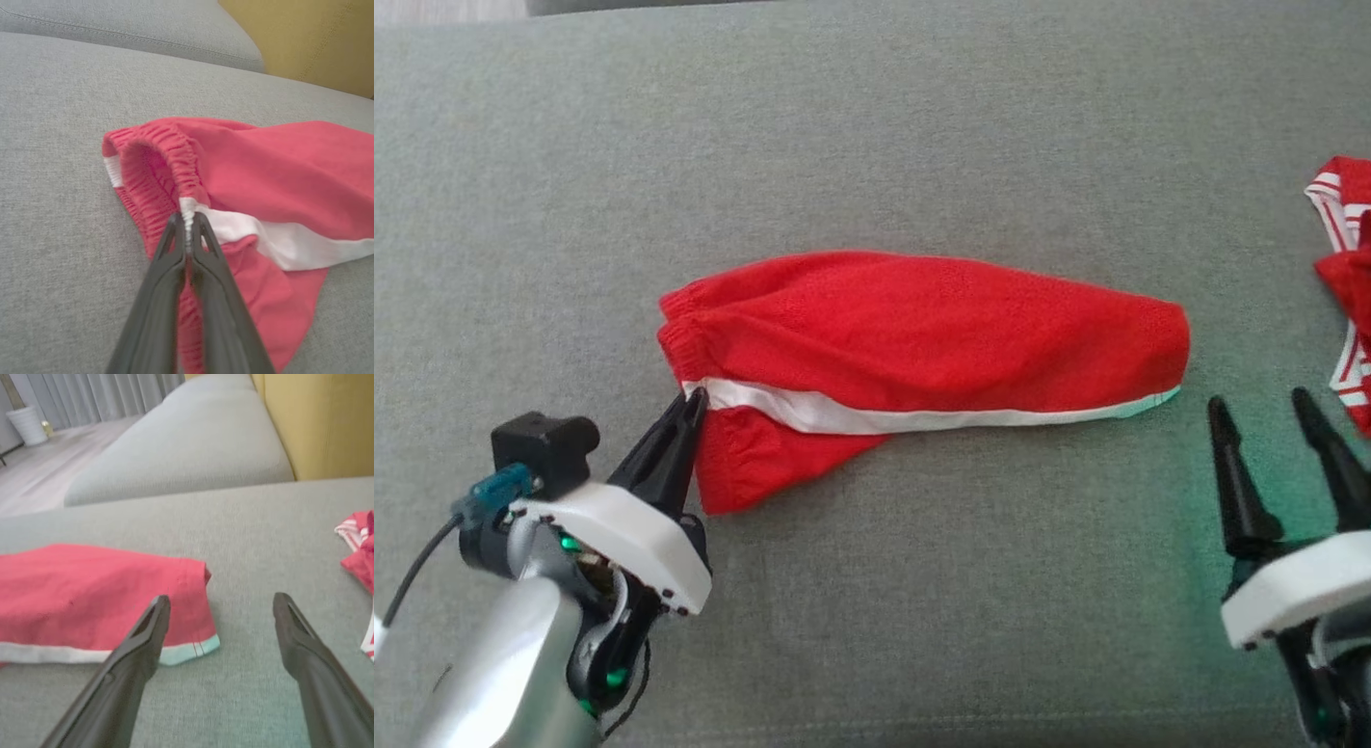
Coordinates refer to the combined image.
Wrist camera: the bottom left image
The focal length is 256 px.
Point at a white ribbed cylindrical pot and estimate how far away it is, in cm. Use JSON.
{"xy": [26, 425], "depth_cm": 272.0}
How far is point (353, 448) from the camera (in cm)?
44.0
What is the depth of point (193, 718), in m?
0.157
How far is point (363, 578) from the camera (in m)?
0.196
